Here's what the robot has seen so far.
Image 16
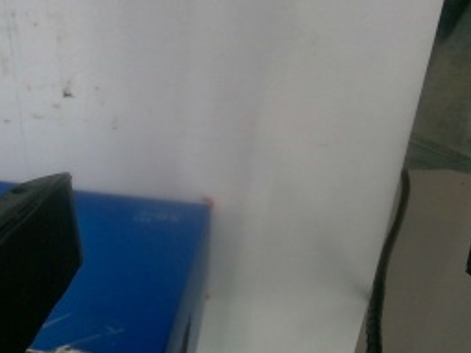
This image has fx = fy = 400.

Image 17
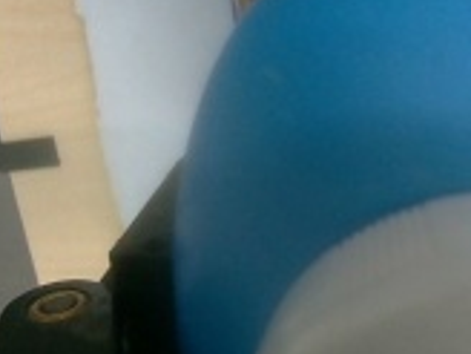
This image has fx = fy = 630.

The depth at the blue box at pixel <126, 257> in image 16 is twenty-five centimetres.
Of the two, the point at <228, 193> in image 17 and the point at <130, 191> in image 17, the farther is the point at <130, 191> in image 17.
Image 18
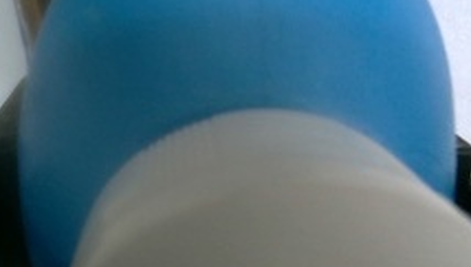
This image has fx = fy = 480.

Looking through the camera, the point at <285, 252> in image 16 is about thirty-four centimetres away.
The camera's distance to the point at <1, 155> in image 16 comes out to thirty-two centimetres.
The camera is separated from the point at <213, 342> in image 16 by thirty-eight centimetres.
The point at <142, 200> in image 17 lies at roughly forty-five centimetres from the camera.
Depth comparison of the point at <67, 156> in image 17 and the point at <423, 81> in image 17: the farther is the point at <67, 156> in image 17.
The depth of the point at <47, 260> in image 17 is forty-nine centimetres.
